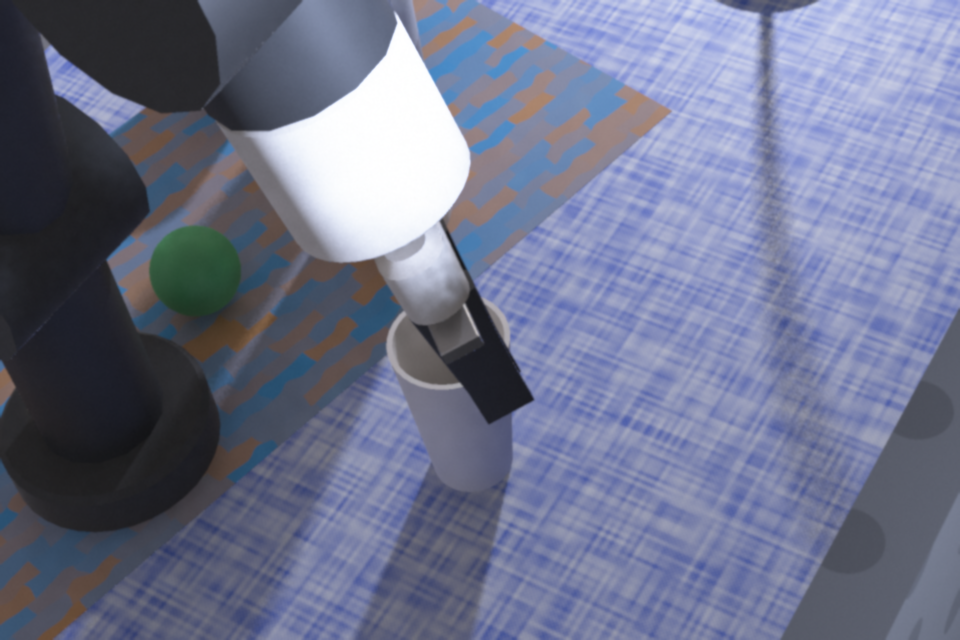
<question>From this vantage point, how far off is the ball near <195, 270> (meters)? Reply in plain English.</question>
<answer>The ball near <195, 270> lies at roughly 1.057 m from the camera.</answer>
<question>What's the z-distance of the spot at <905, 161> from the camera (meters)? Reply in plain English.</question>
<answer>In this image, the depth of the spot at <905, 161> is roughly 1.112 m.</answer>
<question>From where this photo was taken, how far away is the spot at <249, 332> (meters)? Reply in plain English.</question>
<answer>The distance from the camera to the spot at <249, 332> is 1.086 m.</answer>
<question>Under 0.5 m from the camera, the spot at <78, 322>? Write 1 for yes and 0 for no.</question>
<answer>0</answer>
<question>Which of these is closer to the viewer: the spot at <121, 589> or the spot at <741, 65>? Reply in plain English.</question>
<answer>Checking the spot at <121, 589> against the spot at <741, 65>, the one with less depth is the spot at <121, 589>.</answer>
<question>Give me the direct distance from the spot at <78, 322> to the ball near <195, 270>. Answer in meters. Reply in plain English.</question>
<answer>Measured in 3D, the distance from the spot at <78, 322> to the ball near <195, 270> is 0.156 m.</answer>
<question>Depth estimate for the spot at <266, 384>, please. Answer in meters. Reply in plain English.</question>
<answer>The depth of the spot at <266, 384> is 1.058 m.</answer>
